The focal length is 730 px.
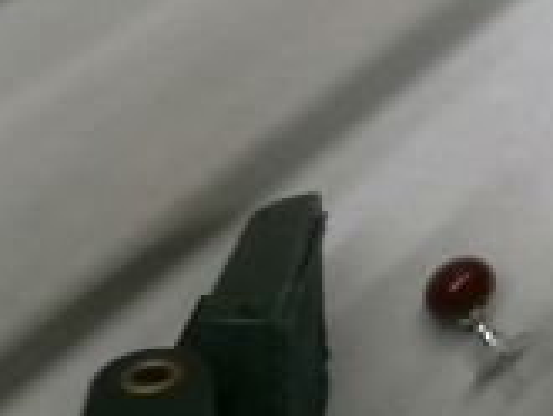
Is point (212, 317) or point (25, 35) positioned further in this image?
point (25, 35)

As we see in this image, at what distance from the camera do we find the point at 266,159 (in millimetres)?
128

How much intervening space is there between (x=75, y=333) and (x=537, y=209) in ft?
0.256

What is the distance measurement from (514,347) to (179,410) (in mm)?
66

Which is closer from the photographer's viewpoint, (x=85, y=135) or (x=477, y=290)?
(x=477, y=290)

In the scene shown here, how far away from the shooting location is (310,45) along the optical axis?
5.47 inches

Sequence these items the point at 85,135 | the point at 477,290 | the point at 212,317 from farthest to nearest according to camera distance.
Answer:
the point at 85,135
the point at 477,290
the point at 212,317

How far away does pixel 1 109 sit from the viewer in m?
0.136

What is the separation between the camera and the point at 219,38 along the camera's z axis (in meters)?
0.141

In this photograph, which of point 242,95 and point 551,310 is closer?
point 551,310

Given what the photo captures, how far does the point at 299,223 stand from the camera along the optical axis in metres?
0.091

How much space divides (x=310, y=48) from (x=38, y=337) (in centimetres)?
6.9

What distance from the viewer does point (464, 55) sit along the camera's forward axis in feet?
0.446

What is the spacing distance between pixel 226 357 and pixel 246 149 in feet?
0.209

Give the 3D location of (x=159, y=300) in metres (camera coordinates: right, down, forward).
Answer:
(-0.018, 0.015, 0.118)

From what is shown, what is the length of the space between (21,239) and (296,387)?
2.64 inches

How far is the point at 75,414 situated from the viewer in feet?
0.365

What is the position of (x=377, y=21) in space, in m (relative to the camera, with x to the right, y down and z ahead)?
(0.020, -0.036, 0.141)

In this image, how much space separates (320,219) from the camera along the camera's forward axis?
0.115 metres

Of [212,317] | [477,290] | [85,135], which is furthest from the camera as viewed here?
[85,135]

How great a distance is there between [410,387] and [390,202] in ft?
0.103

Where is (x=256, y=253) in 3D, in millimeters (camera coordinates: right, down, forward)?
(-2, 5, 84)

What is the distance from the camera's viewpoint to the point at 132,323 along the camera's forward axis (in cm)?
11.7
